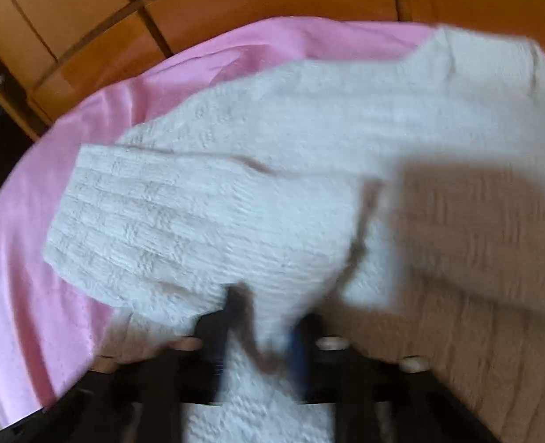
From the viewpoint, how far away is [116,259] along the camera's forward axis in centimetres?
14.2

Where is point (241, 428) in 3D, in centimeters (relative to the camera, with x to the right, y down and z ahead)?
(-1.1, 8.1, 8.4)

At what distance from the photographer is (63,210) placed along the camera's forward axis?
182mm

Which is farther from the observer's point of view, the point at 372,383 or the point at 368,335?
the point at 368,335

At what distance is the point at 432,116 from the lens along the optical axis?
0.13m

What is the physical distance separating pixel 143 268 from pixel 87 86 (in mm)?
649

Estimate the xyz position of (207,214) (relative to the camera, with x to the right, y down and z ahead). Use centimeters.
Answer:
(-3.4, -0.3, 13.9)

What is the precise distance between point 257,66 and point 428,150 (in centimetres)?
21.2

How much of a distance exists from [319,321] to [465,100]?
0.500 feet

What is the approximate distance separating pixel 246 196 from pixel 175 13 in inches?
15.31

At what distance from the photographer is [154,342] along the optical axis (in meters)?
0.12

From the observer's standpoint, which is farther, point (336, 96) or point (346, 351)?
point (336, 96)

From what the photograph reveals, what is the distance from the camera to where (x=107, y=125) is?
12.14 inches

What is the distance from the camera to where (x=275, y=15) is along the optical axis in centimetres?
29.2

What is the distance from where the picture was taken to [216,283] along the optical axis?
4.73 inches

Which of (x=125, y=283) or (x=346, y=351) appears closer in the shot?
(x=346, y=351)

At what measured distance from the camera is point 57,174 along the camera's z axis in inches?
11.60
